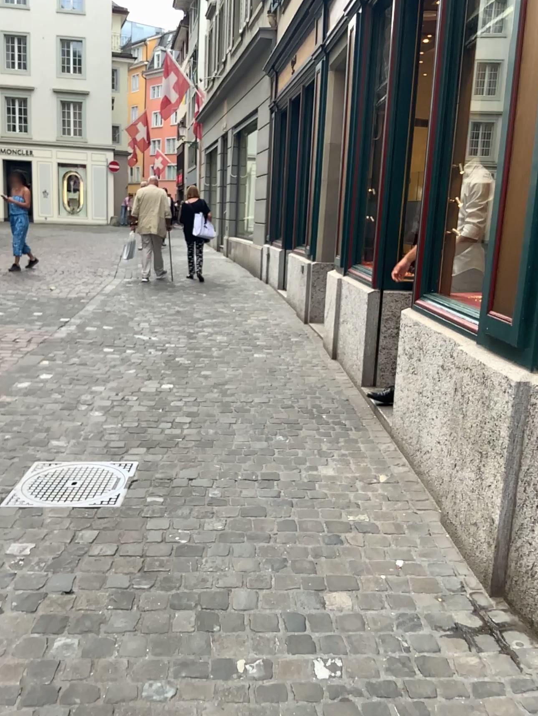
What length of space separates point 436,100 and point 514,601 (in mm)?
2376

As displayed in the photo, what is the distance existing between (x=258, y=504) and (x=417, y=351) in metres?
1.10

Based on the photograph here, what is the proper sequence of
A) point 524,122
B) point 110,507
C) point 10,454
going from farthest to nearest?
point 10,454 > point 110,507 > point 524,122

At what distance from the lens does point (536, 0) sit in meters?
2.09

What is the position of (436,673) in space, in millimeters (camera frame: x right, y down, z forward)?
(478, 901, 1939)

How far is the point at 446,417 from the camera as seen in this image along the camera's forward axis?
2.82m

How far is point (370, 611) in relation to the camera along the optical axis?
223cm

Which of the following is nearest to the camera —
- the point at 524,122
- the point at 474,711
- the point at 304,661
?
the point at 474,711

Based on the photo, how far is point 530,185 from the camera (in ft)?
7.23

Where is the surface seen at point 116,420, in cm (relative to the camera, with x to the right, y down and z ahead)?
(-91, 37, 402)

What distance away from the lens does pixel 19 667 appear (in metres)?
1.91

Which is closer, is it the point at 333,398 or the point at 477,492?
the point at 477,492

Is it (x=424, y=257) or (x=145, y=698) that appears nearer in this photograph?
(x=145, y=698)

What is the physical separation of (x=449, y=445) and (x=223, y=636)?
122 centimetres

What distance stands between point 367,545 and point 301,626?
60 cm

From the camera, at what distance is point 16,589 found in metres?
2.27

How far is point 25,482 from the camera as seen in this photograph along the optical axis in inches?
122

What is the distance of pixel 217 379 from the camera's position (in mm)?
4944

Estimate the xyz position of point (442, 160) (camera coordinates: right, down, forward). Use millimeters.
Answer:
(876, -997, 3367)

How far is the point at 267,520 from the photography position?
2.82 m

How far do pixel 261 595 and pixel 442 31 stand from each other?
2.73m

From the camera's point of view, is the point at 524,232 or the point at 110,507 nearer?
the point at 524,232

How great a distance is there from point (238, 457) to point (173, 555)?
1.03 metres
